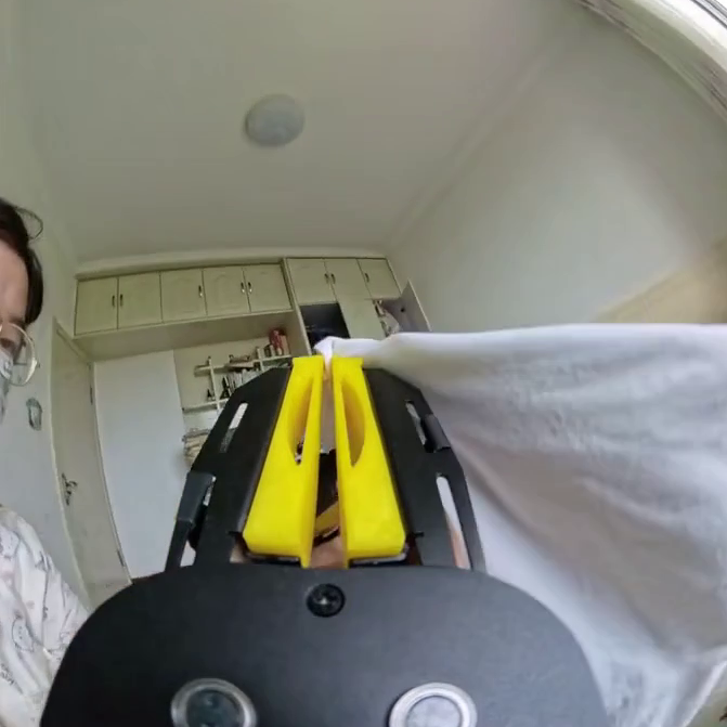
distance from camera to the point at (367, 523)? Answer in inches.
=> 2.5 inches.
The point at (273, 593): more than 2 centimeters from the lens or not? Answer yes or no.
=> Yes.
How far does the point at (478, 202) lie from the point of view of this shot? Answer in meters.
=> 2.379 meters.
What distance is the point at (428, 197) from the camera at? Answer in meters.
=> 2.785 meters.
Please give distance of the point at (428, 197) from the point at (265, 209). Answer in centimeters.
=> 159.1 centimeters.
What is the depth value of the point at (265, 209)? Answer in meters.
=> 2.301 meters.
